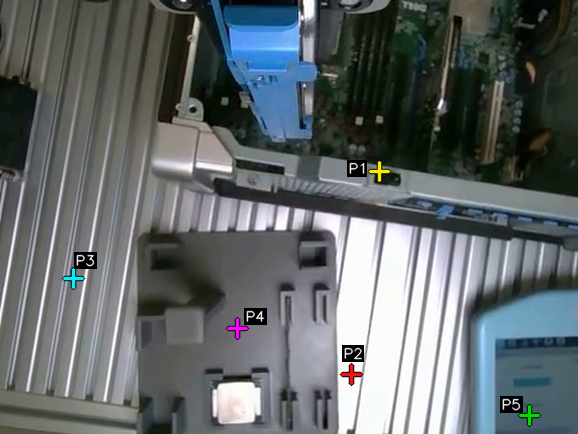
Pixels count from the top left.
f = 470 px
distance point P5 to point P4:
0.315 meters
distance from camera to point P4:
0.495 meters
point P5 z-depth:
0.468 meters
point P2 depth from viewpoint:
0.502 meters
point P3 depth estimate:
0.501 meters
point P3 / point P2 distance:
0.311 meters
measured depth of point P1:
0.335 meters
